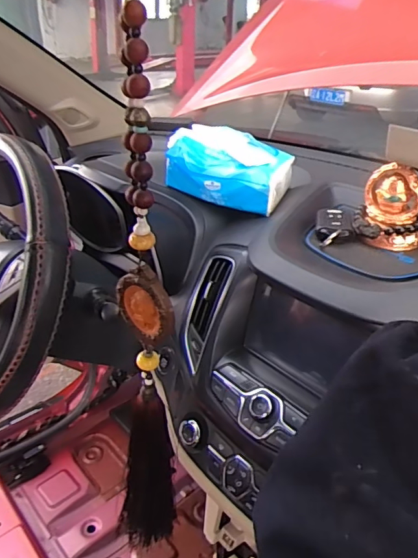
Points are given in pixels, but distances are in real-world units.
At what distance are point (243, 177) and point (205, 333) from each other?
0.672 feet

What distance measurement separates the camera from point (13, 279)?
0.55m

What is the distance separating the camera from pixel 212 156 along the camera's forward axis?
62.9 cm

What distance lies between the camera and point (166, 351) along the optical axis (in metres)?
0.66

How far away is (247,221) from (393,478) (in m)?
0.46

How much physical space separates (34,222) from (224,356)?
0.876 ft

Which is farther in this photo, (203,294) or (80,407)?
(80,407)

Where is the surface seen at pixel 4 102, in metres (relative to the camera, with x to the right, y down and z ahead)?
(-0.462, -0.400, 1.057)

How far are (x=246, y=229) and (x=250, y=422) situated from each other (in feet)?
0.79

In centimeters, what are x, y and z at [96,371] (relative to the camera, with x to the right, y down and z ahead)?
(-32.4, 26.5, 136.0)

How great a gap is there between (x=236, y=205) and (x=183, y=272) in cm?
11.6

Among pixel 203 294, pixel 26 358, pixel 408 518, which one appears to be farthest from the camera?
pixel 203 294

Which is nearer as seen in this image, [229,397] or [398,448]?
[398,448]

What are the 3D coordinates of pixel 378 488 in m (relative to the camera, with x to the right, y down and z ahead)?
(0.069, 0.085, 0.195)

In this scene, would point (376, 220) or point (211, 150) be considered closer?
point (376, 220)

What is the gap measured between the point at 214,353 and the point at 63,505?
0.85 m

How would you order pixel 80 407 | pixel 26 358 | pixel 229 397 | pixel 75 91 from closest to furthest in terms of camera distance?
pixel 26 358 → pixel 229 397 → pixel 75 91 → pixel 80 407

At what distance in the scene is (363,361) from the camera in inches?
8.25

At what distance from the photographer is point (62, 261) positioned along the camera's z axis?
1.679 feet

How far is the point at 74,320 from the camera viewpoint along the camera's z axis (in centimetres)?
63.9

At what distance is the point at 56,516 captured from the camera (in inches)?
45.27

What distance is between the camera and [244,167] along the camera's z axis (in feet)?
1.99

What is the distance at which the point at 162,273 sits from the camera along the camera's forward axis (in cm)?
62.5
